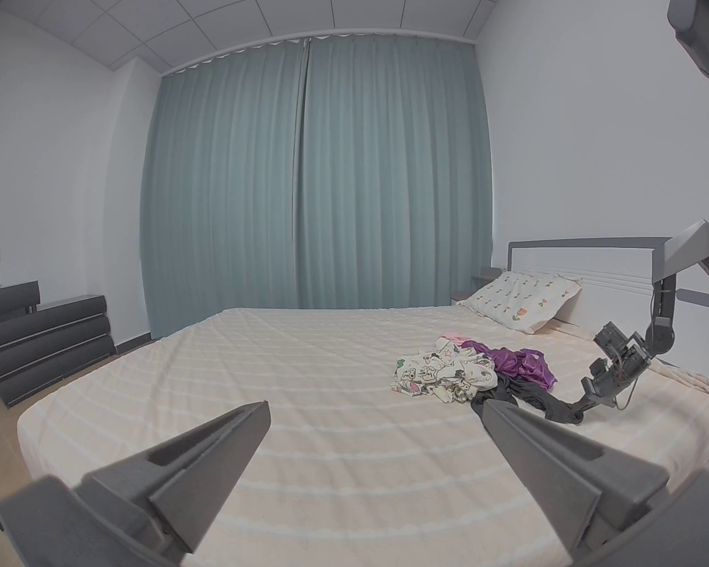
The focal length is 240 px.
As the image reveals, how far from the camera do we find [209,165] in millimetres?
1812

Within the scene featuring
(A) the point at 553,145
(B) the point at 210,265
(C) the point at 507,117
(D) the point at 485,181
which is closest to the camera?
(A) the point at 553,145

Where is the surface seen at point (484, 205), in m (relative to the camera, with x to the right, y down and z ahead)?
(1.086, -0.662, 1.756)

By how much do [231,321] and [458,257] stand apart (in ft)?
5.65

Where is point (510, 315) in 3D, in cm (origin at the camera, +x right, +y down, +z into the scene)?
(75.7, 15.3, 99.9)

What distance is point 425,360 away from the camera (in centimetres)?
65.0

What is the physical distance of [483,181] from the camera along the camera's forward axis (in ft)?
5.65

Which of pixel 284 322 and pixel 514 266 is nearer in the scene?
pixel 284 322

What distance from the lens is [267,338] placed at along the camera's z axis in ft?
3.30

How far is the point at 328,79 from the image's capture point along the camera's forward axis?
66.01 inches

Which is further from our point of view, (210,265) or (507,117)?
(210,265)

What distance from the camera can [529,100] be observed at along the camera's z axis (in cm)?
105.6

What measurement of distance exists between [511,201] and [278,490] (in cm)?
195.8

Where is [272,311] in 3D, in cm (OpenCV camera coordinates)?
(-53.8, 18.2, 150.6)

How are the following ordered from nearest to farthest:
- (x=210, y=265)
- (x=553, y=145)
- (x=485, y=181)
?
(x=553, y=145) < (x=485, y=181) < (x=210, y=265)

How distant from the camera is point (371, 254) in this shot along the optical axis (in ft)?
6.04

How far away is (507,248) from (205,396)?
1.94m

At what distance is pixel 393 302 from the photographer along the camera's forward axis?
1882 millimetres

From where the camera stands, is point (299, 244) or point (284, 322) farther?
point (299, 244)

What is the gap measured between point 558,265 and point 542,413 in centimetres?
97.0

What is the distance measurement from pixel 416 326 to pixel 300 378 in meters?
0.67

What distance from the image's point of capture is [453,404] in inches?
19.72

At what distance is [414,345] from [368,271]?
3.366ft
